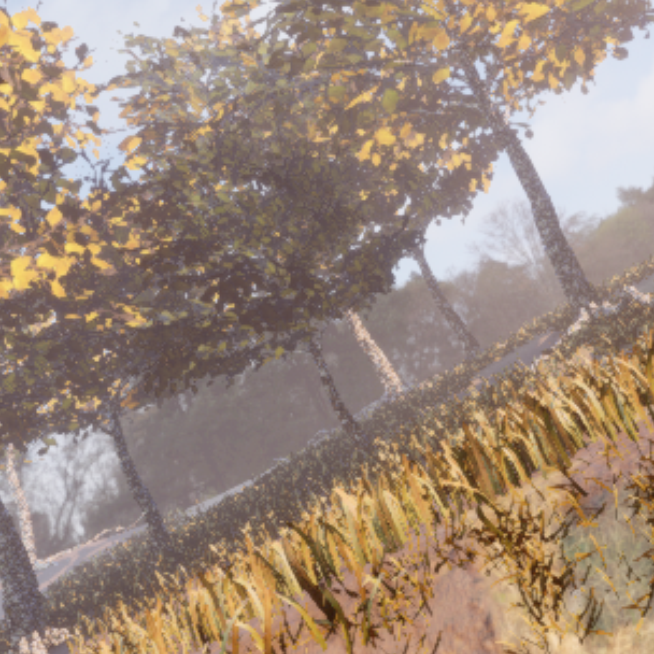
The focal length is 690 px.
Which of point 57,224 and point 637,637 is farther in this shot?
point 57,224

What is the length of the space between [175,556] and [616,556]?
36191mm

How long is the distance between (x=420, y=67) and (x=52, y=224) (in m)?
19.7

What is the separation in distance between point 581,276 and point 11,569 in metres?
30.8

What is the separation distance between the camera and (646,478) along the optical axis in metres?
7.60

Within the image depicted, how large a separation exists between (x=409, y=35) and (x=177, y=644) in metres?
26.5

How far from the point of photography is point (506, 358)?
44.1 m

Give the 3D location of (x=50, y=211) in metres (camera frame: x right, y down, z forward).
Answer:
(-12.89, -5.92, 35.58)

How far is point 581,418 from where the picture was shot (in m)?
11.0

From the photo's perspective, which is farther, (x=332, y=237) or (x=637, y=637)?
(x=332, y=237)

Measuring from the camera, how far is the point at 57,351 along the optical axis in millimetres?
39204

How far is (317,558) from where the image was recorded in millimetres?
11030

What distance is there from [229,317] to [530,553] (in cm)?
2412

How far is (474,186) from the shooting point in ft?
165

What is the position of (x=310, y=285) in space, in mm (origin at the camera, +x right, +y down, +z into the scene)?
(-475, -2016, 30256)

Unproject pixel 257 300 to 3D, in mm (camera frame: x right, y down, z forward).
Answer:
(-2794, -1447, 31474)

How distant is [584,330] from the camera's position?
104 feet

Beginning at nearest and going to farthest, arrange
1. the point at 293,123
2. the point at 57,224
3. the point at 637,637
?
the point at 637,637 < the point at 57,224 < the point at 293,123

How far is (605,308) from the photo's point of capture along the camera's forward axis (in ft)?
103

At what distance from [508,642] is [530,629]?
273 millimetres

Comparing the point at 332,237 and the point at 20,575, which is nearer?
the point at 332,237

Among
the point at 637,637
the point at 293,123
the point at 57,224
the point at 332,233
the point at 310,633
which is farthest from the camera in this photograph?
the point at 293,123

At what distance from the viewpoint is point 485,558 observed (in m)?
8.55
